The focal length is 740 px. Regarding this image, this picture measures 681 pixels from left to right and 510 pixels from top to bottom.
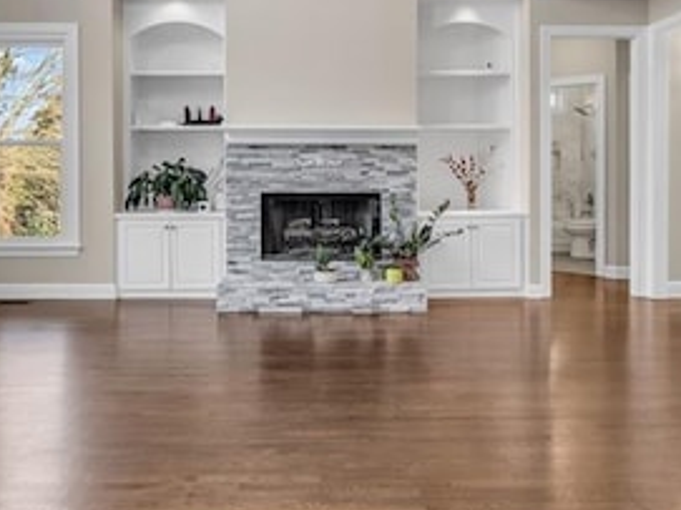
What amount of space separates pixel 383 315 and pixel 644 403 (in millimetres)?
2606

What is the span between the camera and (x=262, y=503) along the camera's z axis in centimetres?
274

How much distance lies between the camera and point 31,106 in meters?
6.66

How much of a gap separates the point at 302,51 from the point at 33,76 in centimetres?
252

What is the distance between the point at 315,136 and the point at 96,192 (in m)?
2.08

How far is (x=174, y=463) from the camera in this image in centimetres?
308

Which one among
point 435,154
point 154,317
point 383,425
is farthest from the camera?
point 435,154

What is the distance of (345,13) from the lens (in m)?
6.63

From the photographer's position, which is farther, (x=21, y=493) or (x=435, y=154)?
(x=435, y=154)

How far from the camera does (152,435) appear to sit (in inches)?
133

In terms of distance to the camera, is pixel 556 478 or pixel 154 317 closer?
pixel 556 478

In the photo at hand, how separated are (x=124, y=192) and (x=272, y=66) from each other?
1845mm

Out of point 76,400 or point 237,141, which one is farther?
point 237,141

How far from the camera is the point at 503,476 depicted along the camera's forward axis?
2.99 metres

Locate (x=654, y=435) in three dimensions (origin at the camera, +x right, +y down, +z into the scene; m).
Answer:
(1.37, 0.77, 3.46)

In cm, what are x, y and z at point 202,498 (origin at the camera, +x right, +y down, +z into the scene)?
(-50, 85, 277)

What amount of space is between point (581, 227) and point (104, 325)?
5.85 m

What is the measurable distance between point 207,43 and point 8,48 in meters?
1.85

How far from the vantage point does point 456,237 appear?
6902mm

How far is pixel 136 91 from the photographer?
7120 millimetres

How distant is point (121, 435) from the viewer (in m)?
3.37

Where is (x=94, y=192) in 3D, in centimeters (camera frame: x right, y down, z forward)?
(-228, -60, 673)

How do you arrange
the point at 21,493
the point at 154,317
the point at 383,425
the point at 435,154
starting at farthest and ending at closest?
the point at 435,154 > the point at 154,317 > the point at 383,425 > the point at 21,493
